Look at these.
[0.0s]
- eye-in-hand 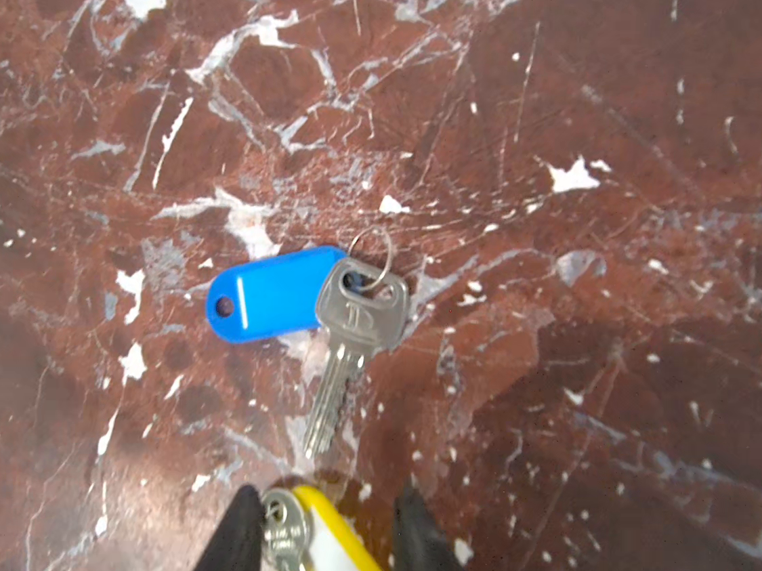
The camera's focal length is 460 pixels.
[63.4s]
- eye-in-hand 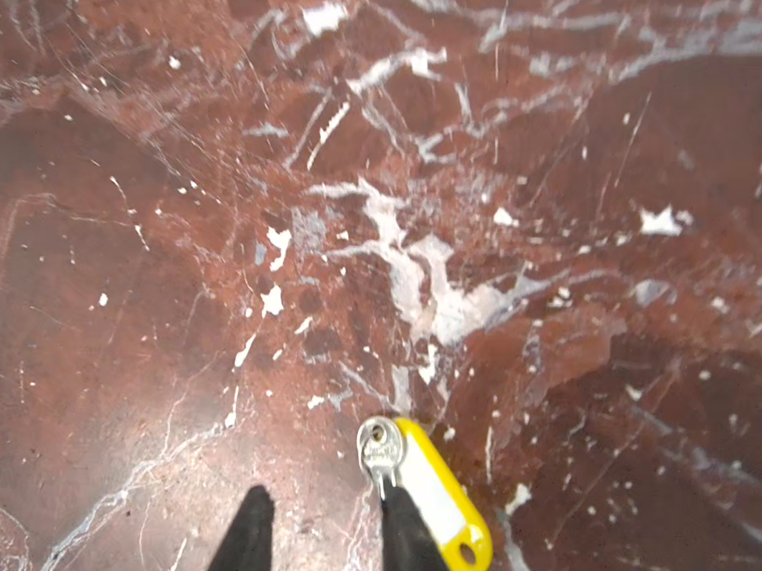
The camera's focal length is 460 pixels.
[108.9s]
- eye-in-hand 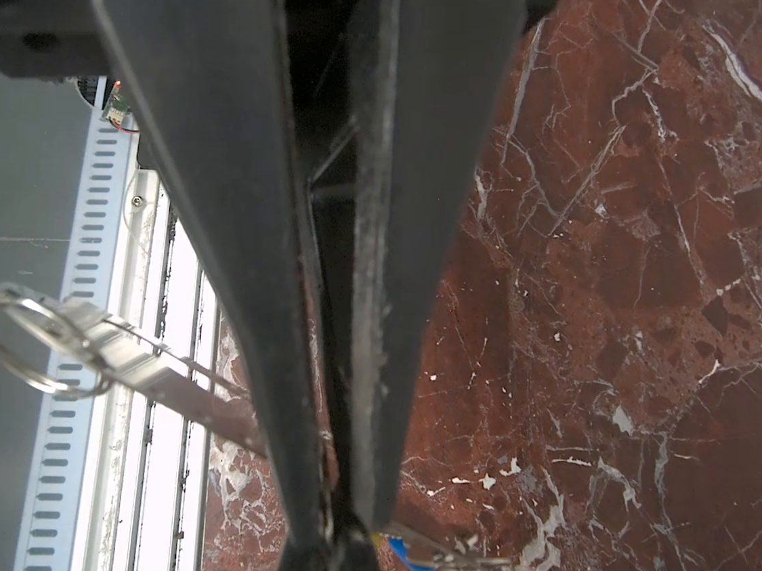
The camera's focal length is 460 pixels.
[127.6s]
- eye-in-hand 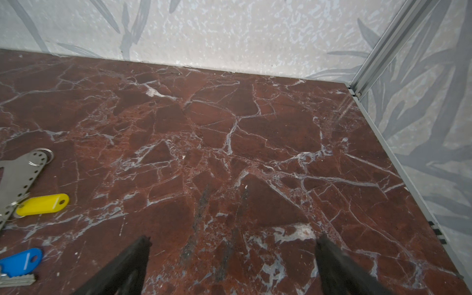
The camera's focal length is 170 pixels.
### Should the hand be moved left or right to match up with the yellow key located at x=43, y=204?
Left, that's it.

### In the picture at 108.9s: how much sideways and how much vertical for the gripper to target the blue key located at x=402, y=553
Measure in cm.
You'd go 6.3 cm right and 26.1 cm down.

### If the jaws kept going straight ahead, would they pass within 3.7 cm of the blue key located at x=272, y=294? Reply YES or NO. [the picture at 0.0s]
YES

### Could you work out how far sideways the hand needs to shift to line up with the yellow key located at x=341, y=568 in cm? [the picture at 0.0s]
0.6 cm right to line up with the yellow key located at x=341, y=568.

